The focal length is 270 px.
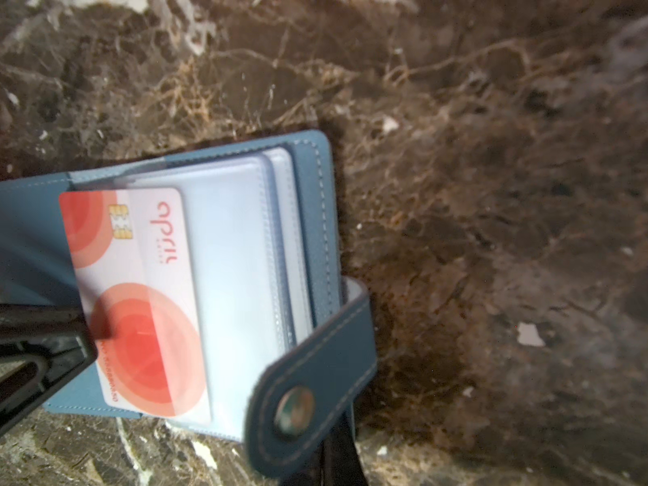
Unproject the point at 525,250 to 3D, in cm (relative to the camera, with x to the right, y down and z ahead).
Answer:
(5.4, 0.2, 7.4)

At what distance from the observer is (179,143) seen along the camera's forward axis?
3.82 inches

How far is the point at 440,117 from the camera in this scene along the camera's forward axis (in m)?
0.074

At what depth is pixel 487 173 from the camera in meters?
0.074

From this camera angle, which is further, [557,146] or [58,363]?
[58,363]

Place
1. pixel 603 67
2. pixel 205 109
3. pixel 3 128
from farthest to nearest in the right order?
1. pixel 3 128
2. pixel 205 109
3. pixel 603 67

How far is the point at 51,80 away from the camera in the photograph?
0.353ft

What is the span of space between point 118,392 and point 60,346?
0.100ft

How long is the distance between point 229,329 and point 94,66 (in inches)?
4.06

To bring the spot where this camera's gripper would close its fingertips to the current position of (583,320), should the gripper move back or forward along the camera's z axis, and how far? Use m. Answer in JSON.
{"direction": "back", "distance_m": 0.019}

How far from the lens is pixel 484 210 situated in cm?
7.5

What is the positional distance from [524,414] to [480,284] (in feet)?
0.132

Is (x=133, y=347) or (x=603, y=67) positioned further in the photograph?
(x=133, y=347)

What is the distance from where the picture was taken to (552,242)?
0.072 meters

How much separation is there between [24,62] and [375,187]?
0.147 metres

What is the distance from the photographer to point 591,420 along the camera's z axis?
0.077m

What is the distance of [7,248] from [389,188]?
16.2 centimetres

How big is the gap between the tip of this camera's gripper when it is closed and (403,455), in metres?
0.035

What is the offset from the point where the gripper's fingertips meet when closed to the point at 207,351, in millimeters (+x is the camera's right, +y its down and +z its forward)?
(-39, -17, 3)

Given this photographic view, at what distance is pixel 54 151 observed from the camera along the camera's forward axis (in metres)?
0.114

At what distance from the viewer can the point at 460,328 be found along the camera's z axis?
0.270 feet

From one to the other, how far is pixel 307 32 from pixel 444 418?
0.390 feet

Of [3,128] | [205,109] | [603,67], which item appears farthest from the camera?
[3,128]

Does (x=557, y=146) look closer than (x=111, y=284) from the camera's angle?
Yes

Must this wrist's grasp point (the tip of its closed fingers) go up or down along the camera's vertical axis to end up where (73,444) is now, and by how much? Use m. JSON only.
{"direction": "down", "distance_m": 0.054}

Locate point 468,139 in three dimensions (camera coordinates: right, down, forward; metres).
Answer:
(0.038, -0.025, 0.073)

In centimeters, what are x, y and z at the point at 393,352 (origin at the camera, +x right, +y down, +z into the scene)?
(2.3, 3.4, 8.9)
